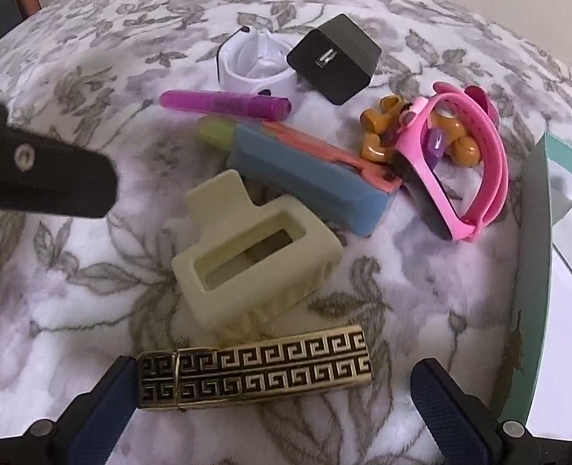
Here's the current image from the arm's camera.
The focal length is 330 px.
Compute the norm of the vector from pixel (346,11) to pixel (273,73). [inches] Roughly 5.3 inches in a straight line.
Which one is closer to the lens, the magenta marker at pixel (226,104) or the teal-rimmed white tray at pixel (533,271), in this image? The teal-rimmed white tray is in front.
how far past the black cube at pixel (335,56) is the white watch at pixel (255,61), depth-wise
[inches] Estimated 1.8 inches.
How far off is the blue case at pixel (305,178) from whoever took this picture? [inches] Somewhere near 4.6 inches.
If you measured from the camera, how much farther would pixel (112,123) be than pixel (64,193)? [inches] Looks like 4.6 inches.
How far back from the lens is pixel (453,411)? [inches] The depth is 2.8 inches.
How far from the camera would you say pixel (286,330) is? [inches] That's 4.6 inches.
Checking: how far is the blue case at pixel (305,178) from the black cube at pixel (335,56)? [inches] About 3.4 inches, straight-line.
